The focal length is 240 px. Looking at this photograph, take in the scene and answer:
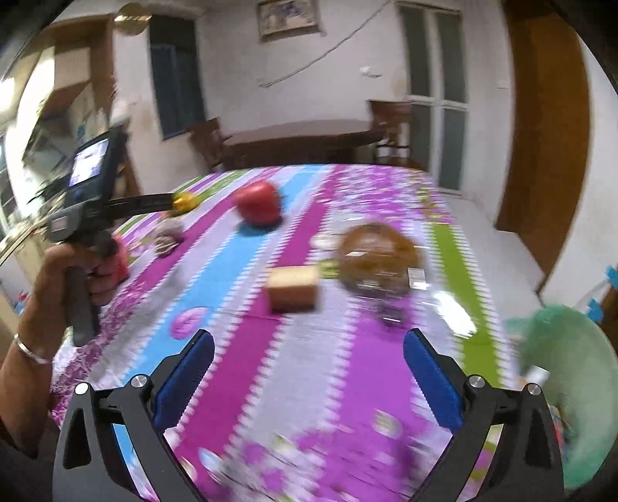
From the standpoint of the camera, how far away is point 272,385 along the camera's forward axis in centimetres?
15.5

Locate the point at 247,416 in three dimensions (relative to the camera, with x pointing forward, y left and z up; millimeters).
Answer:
(135, 42, -106)

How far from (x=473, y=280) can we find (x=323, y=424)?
21.1 cm

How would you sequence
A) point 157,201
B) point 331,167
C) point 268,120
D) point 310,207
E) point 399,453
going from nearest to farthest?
point 399,453 → point 157,201 → point 310,207 → point 331,167 → point 268,120

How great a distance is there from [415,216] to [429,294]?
0.176 metres

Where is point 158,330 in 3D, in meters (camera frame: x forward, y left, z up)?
(0.202, 0.155, -0.069)

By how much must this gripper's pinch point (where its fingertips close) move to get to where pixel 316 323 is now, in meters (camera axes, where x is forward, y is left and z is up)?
(0.071, -0.005, -0.015)

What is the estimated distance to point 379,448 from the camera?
109 millimetres

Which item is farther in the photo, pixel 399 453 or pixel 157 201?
pixel 157 201

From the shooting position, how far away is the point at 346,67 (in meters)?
1.629

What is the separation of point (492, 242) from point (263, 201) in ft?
6.295

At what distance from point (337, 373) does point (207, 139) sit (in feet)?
7.425

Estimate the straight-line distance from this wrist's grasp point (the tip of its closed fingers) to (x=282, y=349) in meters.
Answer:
0.065

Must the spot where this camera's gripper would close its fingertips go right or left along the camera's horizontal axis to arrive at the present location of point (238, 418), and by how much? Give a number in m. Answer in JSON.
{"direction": "left", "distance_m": 0.050}

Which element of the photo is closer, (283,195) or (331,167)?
(283,195)

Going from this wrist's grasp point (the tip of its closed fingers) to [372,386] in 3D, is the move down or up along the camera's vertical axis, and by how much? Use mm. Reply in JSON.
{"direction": "down", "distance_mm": 50}

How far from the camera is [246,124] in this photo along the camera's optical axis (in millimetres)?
2167

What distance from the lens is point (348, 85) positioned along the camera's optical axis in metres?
1.741

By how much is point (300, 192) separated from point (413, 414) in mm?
425

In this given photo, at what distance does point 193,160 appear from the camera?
6.097 ft

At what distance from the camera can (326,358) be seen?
17.1 centimetres

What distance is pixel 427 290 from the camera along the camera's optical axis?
0.700ft

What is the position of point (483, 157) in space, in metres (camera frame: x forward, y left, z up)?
(1.732, -1.750, 1.064)

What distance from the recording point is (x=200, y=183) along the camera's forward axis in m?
0.651

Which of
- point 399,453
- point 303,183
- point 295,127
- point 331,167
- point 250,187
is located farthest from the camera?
point 295,127

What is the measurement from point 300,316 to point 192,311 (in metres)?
0.113

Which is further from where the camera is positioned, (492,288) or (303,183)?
(492,288)
